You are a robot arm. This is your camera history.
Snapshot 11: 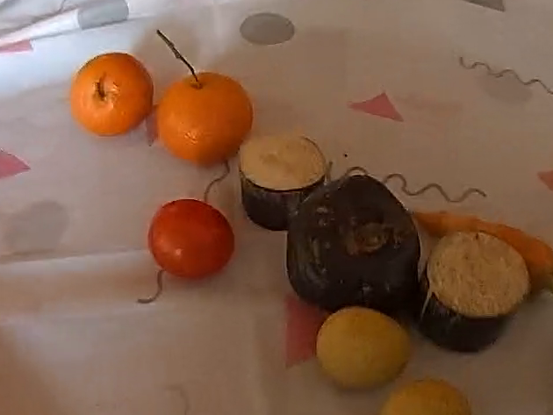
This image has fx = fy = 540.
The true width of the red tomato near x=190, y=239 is 3.0 centimetres.
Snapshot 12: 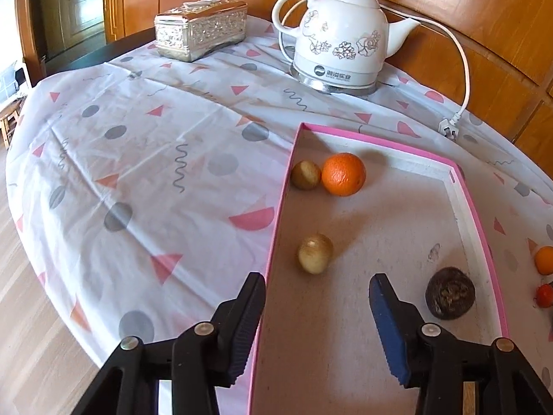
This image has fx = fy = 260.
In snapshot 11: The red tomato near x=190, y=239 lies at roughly 17.8 centimetres from the camera.
